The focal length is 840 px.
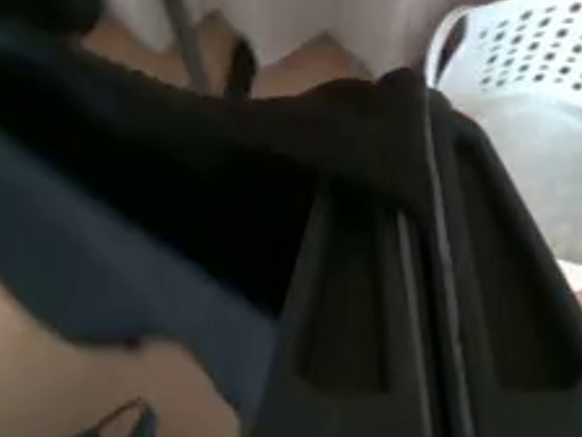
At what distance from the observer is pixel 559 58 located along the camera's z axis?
4.155 feet

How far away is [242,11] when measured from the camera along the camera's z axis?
1.240m

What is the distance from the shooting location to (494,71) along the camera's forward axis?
4.197ft

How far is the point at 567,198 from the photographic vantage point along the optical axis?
1.372 metres

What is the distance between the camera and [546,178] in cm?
138.3

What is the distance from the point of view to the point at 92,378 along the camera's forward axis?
1325 millimetres

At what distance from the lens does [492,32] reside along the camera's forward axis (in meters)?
1.134

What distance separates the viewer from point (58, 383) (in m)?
1.325
